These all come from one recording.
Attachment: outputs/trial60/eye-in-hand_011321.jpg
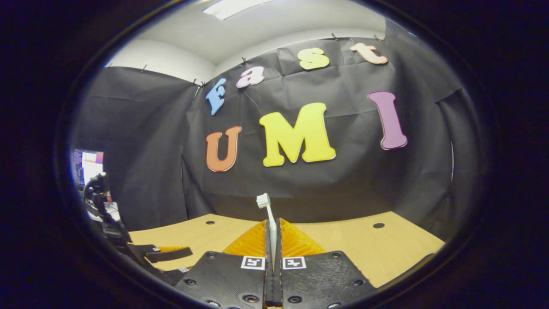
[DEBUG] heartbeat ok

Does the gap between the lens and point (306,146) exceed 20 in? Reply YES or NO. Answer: YES.
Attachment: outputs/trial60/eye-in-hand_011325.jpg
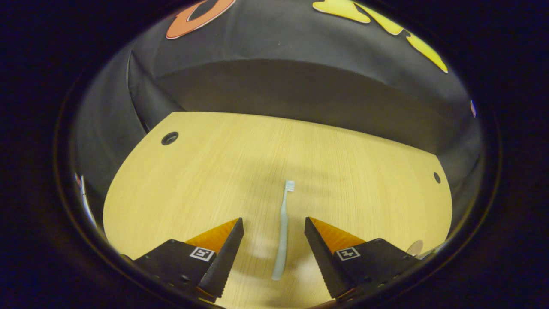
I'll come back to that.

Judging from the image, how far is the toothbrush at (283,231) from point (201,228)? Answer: 4.9 in.
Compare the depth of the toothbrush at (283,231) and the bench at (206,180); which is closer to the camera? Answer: The toothbrush.
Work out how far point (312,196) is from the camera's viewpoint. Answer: 8.1 in.
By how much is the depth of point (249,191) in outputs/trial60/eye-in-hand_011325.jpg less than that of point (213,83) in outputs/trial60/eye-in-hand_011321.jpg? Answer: 32.5 in.
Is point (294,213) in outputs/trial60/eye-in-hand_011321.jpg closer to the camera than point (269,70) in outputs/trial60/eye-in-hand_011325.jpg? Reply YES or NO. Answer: NO.
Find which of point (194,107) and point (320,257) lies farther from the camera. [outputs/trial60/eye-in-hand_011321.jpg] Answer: Point (194,107).
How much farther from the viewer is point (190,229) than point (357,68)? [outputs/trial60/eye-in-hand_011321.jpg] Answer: 3.2 in.
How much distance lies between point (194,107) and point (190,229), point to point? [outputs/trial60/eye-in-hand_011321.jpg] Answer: 46.1 in.
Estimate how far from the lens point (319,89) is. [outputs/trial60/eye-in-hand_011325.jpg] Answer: 10.6 in.
